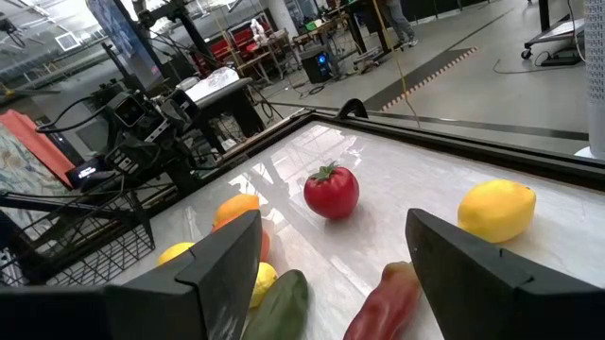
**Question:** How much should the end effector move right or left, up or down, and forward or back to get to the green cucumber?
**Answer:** You'd move 3.8 centimeters to the left, 16.5 centimeters down and 10.8 centimeters forward.

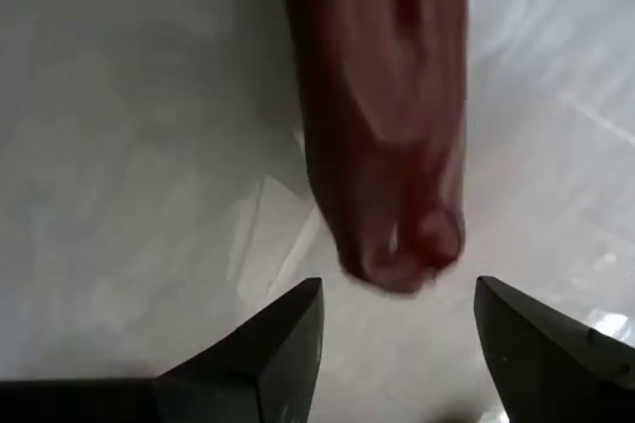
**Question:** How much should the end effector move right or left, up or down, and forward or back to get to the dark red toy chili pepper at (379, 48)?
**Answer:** You'd move 0.7 centimeters to the left, 6.1 centimeters up and 0.8 centimeters back.

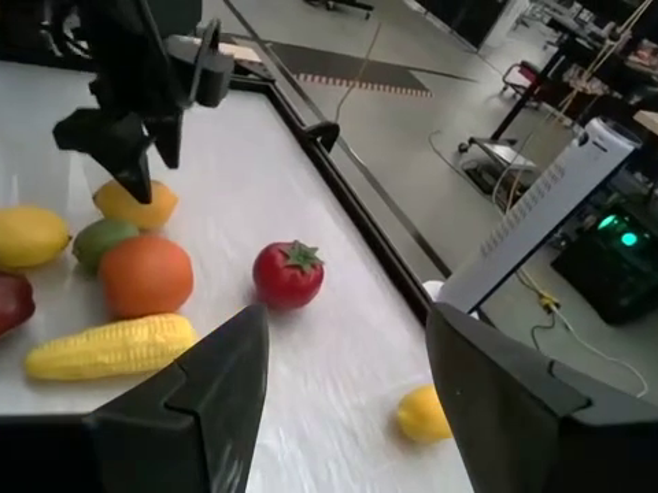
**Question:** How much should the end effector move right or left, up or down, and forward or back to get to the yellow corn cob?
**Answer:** You'd move 14.2 centimeters to the left, 12.9 centimeters down and 18.6 centimeters forward.

